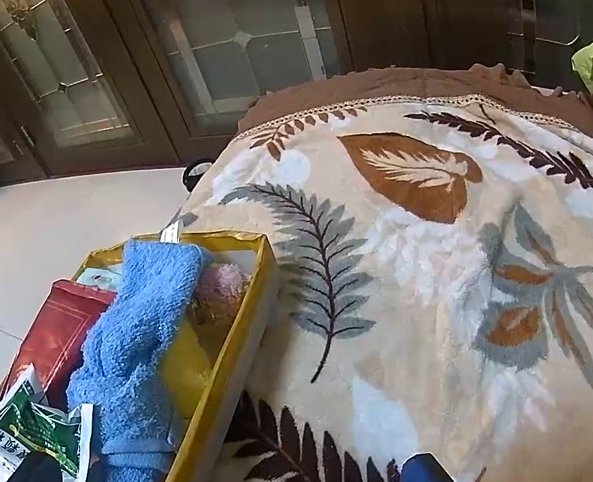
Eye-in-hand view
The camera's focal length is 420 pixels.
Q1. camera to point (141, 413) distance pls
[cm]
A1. About 18.0 cm from the camera.

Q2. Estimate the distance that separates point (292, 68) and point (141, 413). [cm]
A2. Straight line: 104.5 cm.

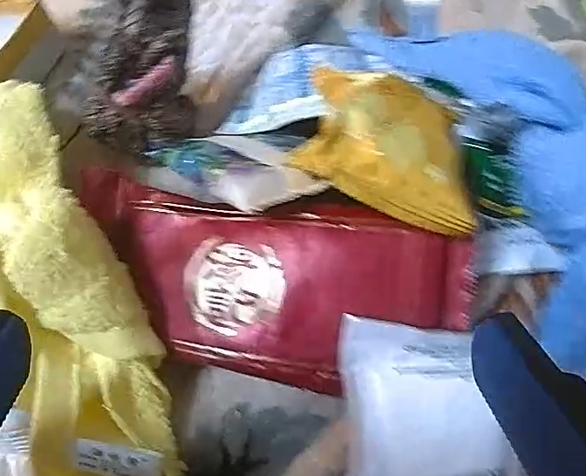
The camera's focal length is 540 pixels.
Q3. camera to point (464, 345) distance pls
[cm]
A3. About 18.4 cm from the camera.

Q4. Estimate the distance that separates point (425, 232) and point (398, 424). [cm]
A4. Straight line: 6.9 cm.

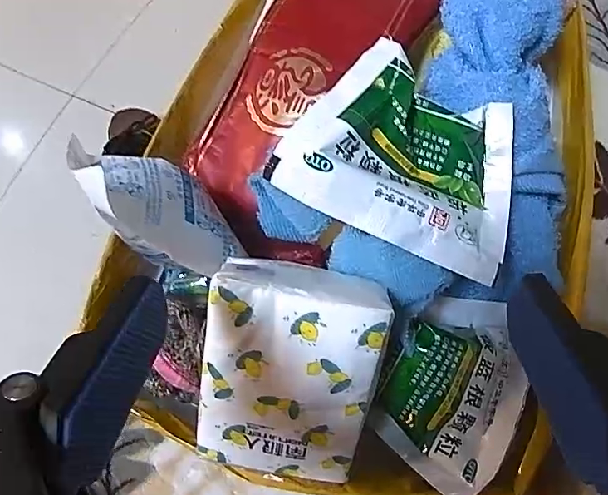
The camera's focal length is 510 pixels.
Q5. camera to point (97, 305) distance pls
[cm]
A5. About 20.6 cm from the camera.

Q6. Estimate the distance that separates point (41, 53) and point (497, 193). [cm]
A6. Straight line: 97.4 cm.

